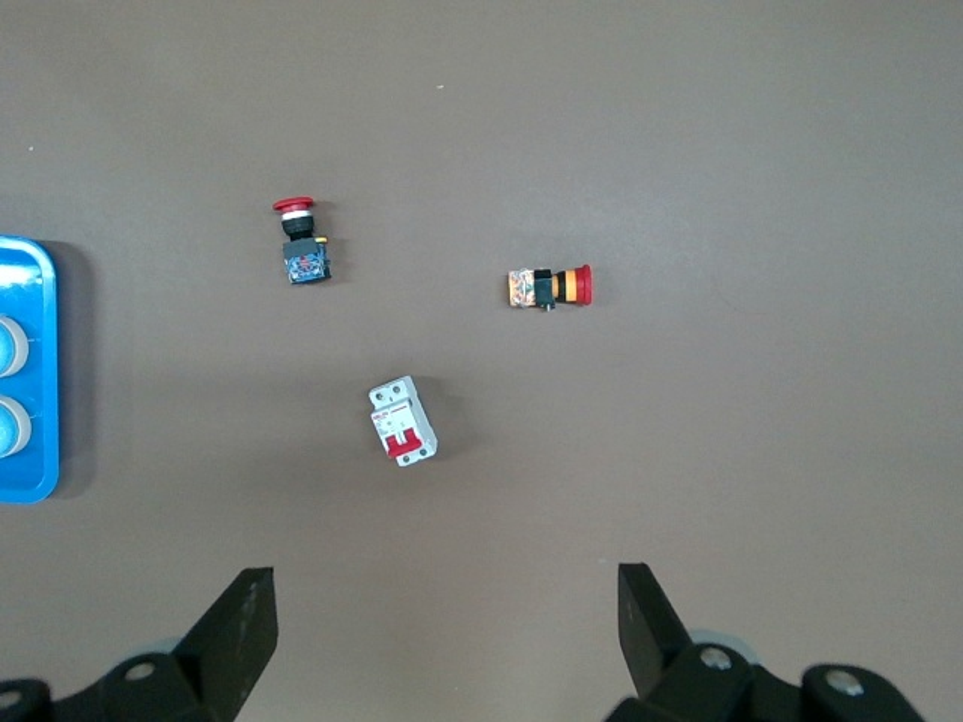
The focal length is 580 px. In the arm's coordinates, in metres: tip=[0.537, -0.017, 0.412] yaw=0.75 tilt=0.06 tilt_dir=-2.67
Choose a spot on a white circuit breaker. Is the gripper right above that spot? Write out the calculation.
White circuit breaker: at (407, 432)
Spot straight below the gripper: (492, 381)
Gap right in the image ≈ -0.075 m
Gap up in the image ≈ -0.037 m
Image right, in the arm's axes = (cos(yaw), sin(yaw)) = (cos(0.75), sin(0.75)) = (0.732, 0.682)
Image up, in the arm's axes = (-sin(yaw), cos(yaw)) = (-0.682, 0.732)
Move = gap right × image right + gap up × image up = -0.075 × (0.732, 0.682) + (-0.037) × (-0.682, 0.732) = (-0.030, -0.078) m
New position = tip + move = (0.537, -0.017) + (-0.030, -0.078) = (0.507, -0.095) m
Length of the move = √((-0.030)² + (-0.078)²) = 0.084 m
Lined up (within 0.02 m)? 0.084 ≥ 0.02, so no
